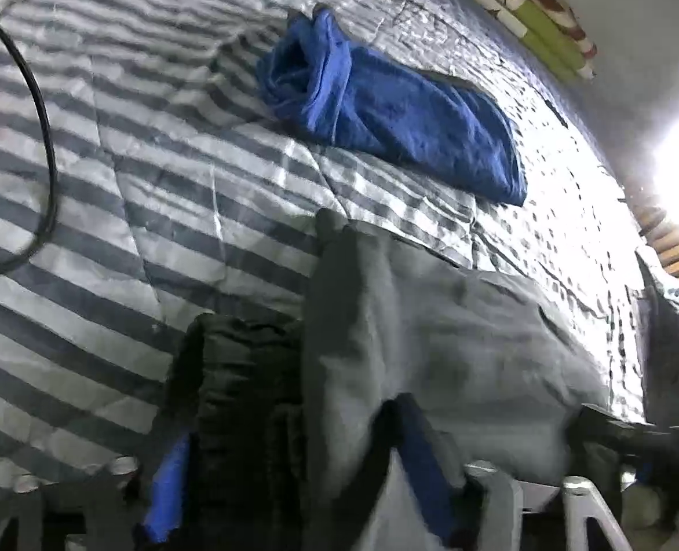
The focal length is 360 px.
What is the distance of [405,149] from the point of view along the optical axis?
228 mm

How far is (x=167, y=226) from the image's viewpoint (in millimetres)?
142

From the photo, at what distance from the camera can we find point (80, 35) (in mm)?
149

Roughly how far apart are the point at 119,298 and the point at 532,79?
0.937 meters

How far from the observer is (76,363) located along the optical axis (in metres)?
0.104

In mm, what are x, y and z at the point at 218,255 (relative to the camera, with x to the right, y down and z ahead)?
(-52, -9, 150)

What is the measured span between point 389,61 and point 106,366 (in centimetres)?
27.3

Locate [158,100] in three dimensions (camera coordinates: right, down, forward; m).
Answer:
(-0.096, -0.098, 0.162)

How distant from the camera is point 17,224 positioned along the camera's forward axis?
0.106 m

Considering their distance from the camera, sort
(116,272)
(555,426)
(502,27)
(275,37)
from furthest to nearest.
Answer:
1. (502,27)
2. (275,37)
3. (555,426)
4. (116,272)

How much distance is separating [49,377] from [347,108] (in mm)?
214

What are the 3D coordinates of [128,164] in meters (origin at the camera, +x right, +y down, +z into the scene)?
(-0.097, -0.055, 0.142)

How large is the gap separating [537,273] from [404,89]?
0.625 ft

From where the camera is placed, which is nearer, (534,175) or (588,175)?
(534,175)

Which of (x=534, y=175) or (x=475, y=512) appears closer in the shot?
(x=475, y=512)

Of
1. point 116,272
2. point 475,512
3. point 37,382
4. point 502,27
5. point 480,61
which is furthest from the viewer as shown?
point 502,27

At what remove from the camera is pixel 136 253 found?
0.431 ft

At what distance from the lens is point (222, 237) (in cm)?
15.4

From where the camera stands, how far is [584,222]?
42.5cm

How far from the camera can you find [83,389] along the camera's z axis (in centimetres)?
10.2

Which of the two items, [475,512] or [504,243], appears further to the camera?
[504,243]

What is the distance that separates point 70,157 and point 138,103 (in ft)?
0.162
